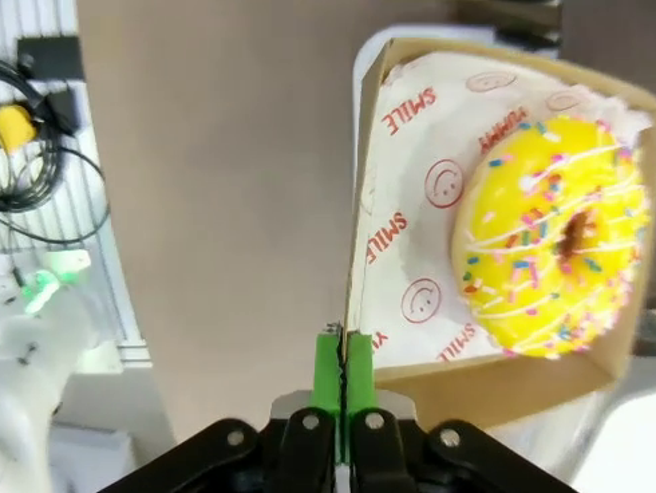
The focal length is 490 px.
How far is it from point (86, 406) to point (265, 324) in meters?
1.328

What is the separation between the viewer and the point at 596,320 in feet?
0.515

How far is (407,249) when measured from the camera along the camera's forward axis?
0.543 feet

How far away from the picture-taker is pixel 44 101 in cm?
49.2

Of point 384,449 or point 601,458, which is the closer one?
point 384,449

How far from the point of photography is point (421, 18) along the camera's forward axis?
1.247ft

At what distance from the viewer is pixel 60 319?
558 mm

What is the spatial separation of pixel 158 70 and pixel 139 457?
1.610 metres

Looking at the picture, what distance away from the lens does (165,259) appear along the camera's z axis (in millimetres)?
476

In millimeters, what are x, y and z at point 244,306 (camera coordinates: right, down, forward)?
(-87, 63, 504)

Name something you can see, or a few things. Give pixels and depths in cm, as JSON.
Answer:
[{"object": "cardboard box", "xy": [402, 244], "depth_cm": 16.4}, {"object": "yellow sprinkled donut", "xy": [553, 252], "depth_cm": 14.6}]

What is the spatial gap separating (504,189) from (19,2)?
57.6 cm

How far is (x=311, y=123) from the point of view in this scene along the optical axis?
421 millimetres

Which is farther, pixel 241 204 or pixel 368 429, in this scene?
pixel 241 204

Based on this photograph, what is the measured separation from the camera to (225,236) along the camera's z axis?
0.468 m

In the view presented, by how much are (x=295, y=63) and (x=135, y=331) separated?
44.6 cm

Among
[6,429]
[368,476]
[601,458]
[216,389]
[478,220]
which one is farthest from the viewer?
[601,458]

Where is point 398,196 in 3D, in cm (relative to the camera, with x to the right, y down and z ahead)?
(2.3, -1.6, 15.9)
